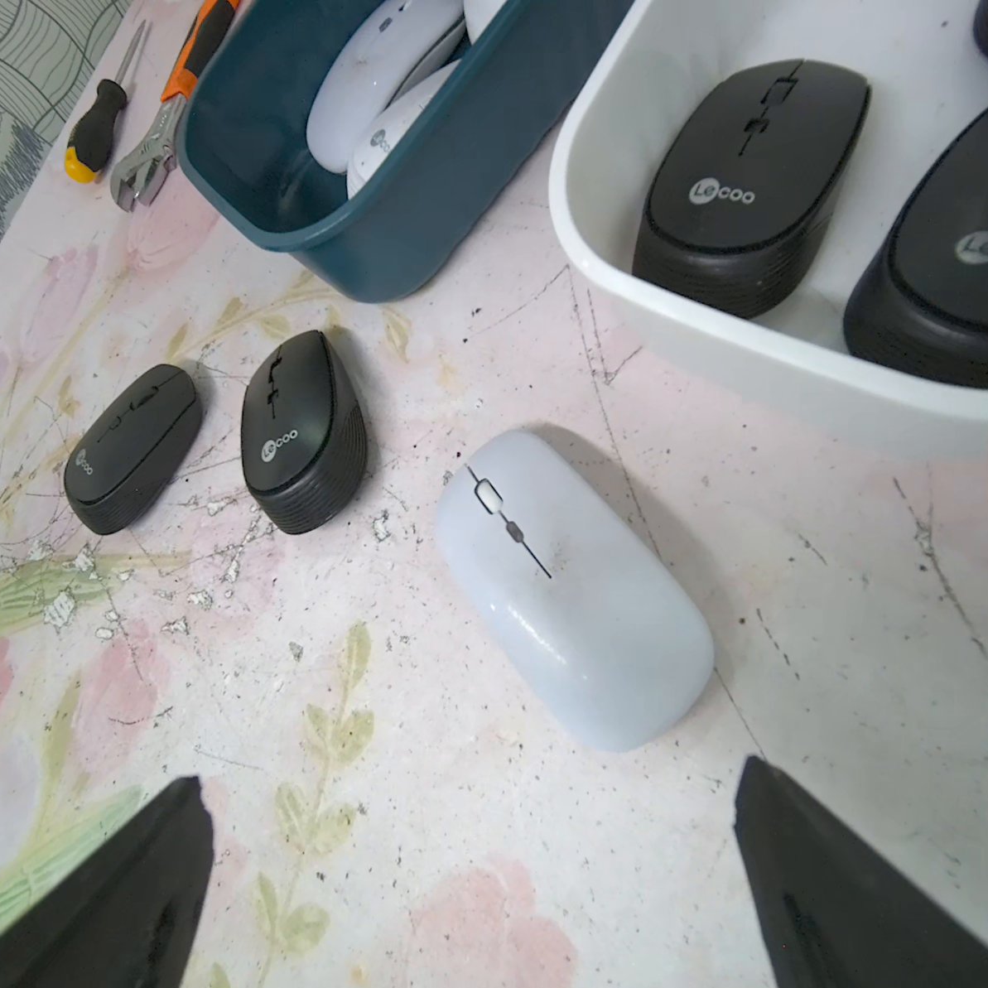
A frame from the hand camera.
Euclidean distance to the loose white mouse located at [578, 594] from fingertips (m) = 0.089
